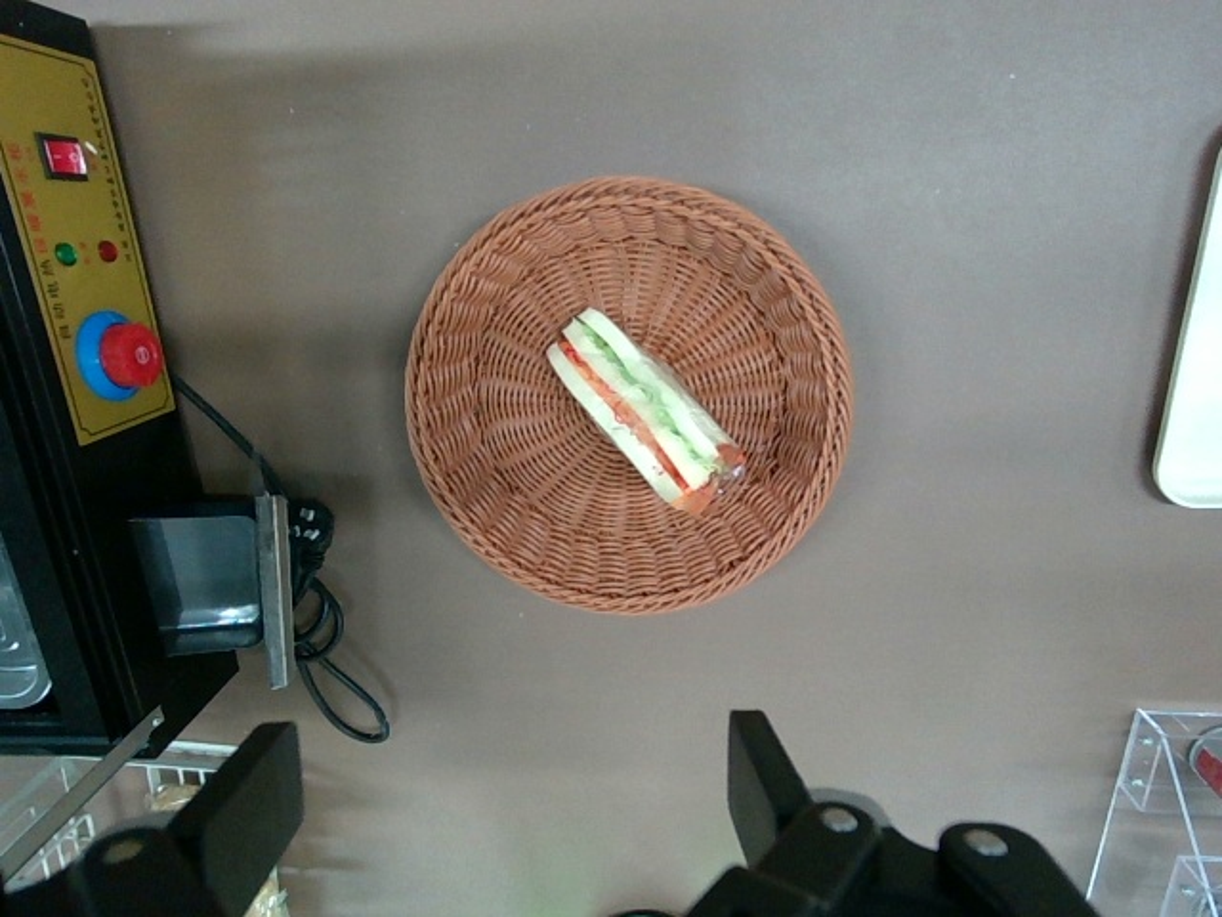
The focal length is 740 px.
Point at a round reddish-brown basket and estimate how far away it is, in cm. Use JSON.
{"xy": [497, 478], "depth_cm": 54.5}
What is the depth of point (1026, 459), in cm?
53.2
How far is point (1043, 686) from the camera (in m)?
0.59
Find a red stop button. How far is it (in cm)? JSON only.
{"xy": [132, 356], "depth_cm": 49.8}
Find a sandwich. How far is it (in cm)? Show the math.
Pixel: (646, 409)
Edges: (610, 438), (676, 380)
Apparent size = sqrt((676 - 610)^2 + (438 - 380)^2) = 88 px
Real size ≈ 5.4 cm
Distance = focal length * real size / apparent size = 740 * 5.4 / 88 = 45.4 cm
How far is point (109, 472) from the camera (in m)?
0.49
